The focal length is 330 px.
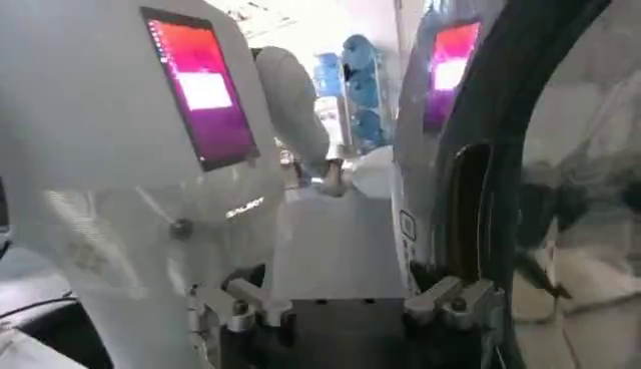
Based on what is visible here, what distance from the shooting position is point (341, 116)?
3197 mm

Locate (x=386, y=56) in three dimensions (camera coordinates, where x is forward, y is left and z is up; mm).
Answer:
(3095, -577, 1254)

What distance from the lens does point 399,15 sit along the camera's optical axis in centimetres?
296.6

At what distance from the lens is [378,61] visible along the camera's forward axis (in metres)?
3.034

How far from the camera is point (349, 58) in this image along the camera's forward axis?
9.640 ft

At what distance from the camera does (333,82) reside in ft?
10.425

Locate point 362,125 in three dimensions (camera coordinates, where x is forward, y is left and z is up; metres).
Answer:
(2.970, -0.336, 0.581)

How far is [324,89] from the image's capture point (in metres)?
3.240

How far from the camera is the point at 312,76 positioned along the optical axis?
3.279 metres

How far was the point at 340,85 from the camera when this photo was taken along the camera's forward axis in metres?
3.142

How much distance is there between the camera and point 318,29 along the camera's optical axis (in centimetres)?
332.0
